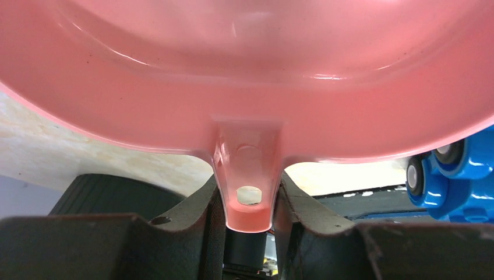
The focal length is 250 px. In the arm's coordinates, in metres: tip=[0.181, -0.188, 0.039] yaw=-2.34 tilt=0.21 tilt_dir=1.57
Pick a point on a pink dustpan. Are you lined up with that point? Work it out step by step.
Pink dustpan: at (244, 70)
Where the gripper would land: (257, 132)
Offset right in the image ≈ -0.005 m
Offset up in the image ≈ 0.064 m
Image right, in the arm's axes = (cos(yaw), sin(yaw)) = (cos(-2.34), sin(-2.34)) = (-0.696, -0.718)
Image up, in the arm's axes = (-sin(yaw), cos(yaw)) = (0.718, -0.696)
Move = offset right × image right + offset up × image up = -0.005 × (-0.696, -0.718) + 0.064 × (0.718, -0.696) = (0.049, -0.041) m
New position = tip + move = (0.181, -0.188) + (0.049, -0.041) = (0.230, -0.229) m
Distance to move = √(0.049² + (-0.041)²) = 0.064 m
Lined up (within 0.02 m)? 0.064 ≥ 0.02, so no
